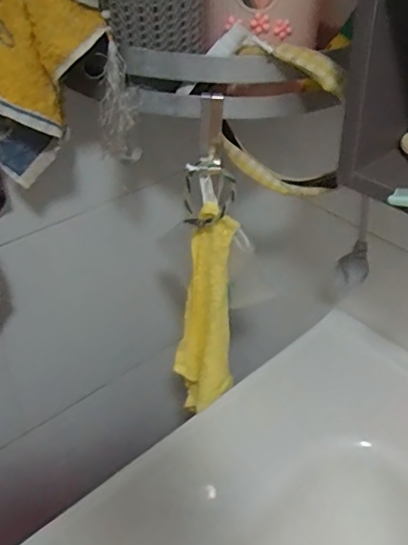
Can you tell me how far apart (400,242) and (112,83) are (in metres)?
0.324

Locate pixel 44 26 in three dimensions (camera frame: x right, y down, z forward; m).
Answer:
(-0.125, -0.194, 0.415)

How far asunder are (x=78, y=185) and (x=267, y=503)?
0.388 metres

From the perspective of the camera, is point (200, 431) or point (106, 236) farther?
point (106, 236)

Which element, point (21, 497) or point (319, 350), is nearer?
point (319, 350)

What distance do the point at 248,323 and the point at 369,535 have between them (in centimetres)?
38.4

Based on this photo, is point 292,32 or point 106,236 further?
point 106,236

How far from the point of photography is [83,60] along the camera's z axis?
43.8cm

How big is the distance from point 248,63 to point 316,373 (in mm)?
365

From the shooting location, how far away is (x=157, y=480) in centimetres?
53.9

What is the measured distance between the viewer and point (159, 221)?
0.749 metres

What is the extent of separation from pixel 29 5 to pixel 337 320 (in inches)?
19.40

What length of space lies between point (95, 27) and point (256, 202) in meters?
0.371

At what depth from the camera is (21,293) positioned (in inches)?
27.16

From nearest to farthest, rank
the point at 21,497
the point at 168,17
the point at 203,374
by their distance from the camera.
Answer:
the point at 168,17 → the point at 203,374 → the point at 21,497

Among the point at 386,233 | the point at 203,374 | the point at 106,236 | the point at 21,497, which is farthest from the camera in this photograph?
the point at 21,497

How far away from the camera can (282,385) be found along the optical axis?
24.96 inches

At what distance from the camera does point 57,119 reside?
0.476 m

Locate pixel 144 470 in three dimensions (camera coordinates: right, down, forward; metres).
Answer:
(-0.055, 0.182, 0.542)

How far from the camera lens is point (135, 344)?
2.795 feet

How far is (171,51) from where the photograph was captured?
46.2 cm

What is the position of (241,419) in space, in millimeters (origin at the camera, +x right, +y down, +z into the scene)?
(40, 152, 598)

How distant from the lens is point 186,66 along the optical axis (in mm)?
463
